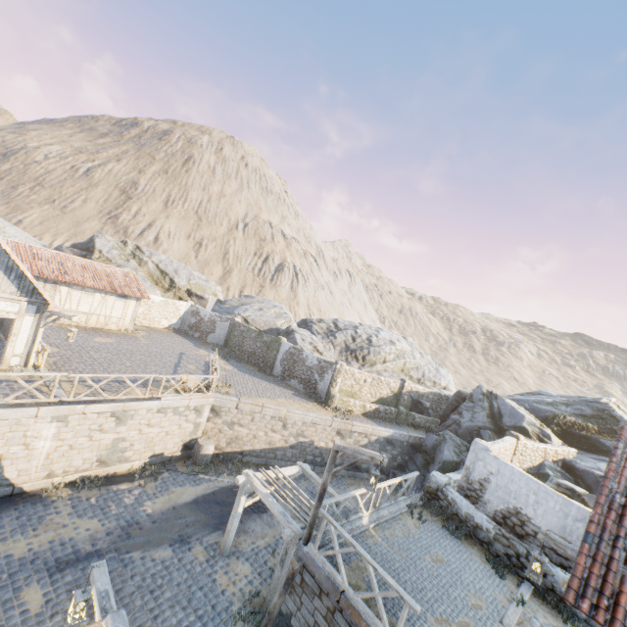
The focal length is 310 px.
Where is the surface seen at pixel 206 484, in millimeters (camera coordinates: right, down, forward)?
(-5149, 8205, 15047)

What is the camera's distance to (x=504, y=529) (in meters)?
11.2

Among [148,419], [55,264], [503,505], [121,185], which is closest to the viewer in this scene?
[503,505]

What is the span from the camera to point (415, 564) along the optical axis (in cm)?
931

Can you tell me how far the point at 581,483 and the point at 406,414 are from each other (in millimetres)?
10450

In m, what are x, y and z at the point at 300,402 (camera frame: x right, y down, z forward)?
(-0.90, 6.05, 21.38)

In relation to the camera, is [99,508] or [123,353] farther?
[123,353]

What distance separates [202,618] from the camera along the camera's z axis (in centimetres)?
913

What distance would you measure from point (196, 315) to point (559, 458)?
102ft

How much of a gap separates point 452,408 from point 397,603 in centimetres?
1924

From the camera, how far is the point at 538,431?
19719mm

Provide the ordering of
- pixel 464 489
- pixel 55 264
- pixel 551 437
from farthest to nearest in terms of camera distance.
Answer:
pixel 55 264 → pixel 551 437 → pixel 464 489

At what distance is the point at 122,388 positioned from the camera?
48.3 ft

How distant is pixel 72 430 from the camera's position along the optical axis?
12156 millimetres

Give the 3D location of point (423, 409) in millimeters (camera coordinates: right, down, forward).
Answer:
(8910, 7722, 25344)

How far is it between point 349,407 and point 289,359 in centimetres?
616

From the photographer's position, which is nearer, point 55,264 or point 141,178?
point 55,264

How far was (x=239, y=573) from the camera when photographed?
10.9 m

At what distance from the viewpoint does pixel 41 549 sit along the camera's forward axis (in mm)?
9625

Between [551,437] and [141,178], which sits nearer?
[551,437]

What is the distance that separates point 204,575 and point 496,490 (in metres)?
10.9

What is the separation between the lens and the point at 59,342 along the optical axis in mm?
17984

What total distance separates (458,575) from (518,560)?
8.80ft
